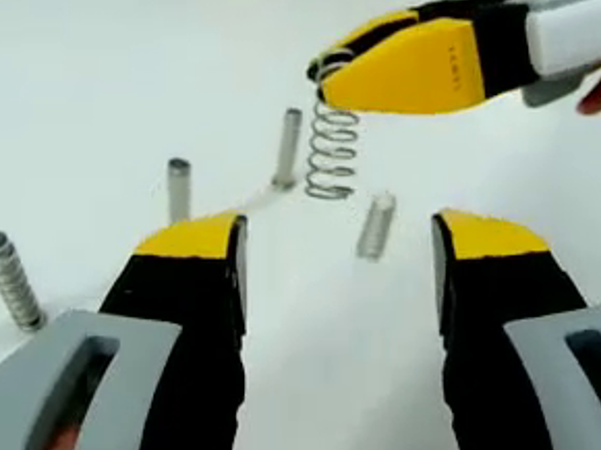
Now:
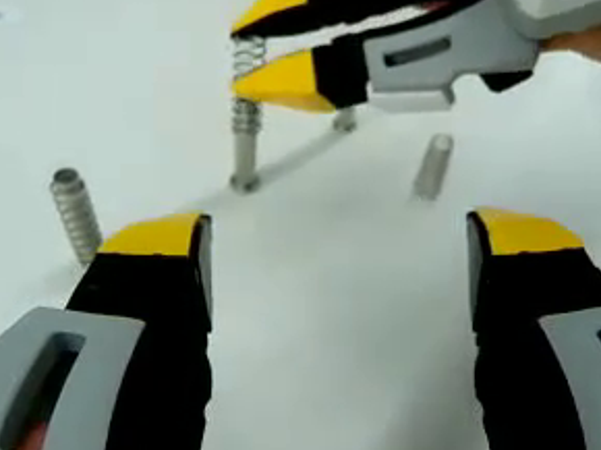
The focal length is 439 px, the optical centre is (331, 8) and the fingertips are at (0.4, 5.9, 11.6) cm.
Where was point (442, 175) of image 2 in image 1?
[386, 235]
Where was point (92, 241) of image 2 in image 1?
[25, 303]
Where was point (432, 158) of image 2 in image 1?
[374, 218]
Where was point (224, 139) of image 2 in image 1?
[157, 199]
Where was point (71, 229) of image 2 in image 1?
[5, 291]
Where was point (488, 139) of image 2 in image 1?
[432, 195]
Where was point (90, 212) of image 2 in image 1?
[22, 275]
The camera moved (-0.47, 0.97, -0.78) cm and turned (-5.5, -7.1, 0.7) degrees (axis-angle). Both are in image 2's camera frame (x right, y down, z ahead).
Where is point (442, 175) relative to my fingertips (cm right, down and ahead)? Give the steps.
In image 1: (386, 235)
Lens distortion: too large to triangulate
Depth by eye ≈ 25.3 cm
Right of the camera ≈ 6.9 cm
Down from the camera ≈ 10.4 cm
Offset = (right, down, depth) - fingertips = (6.9, 10.4, 25.3) - (0.4, 5.9, 11.6) = (6.5, 4.5, 13.7) cm
Between the fingers? no
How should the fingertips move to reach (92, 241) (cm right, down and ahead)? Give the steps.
In image 1: (25, 303)
Lens distortion: too large to triangulate
Depth by eye ≈ 15.2 cm
Right of the camera ≈ -10.5 cm
Down from the camera ≈ 10.2 cm
Offset = (right, down, depth) - fingertips = (-10.5, 10.2, 15.2) - (0.4, 5.9, 11.6) = (-10.9, 4.3, 3.6) cm
Between the fingers? no
